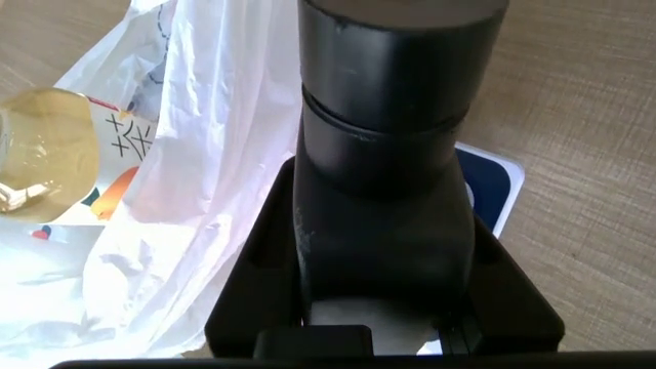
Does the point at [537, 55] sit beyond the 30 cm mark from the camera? No
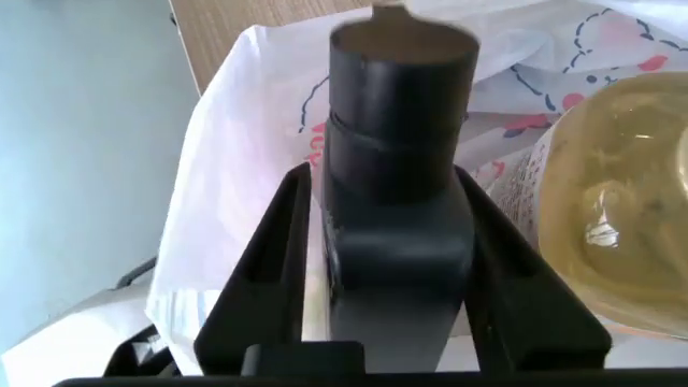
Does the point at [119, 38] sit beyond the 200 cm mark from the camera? No
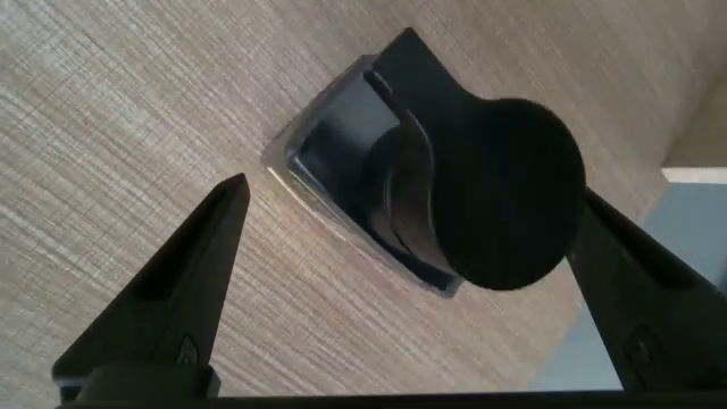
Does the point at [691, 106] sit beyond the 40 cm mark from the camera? No
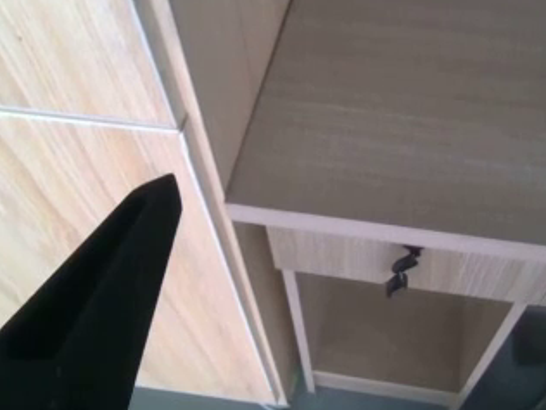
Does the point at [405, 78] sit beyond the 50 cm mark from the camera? Yes
